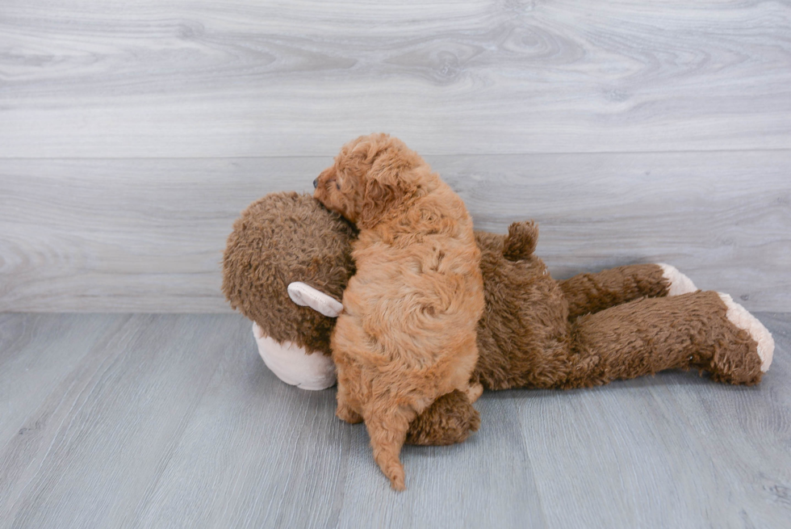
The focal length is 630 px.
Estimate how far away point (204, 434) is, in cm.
67.4
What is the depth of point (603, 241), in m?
0.82
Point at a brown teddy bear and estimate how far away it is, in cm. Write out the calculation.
Location: (509, 329)
Edge pixels: (223, 281), (772, 350)
Apparent size = √((772 − 223)² + (350 − 281)²) = 553 px
Real size ≈ 61.0 cm
Depth = focal length × real size / apparent size = 630 × 61.0 / 553 = 69.5 cm
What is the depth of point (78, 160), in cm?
82.4
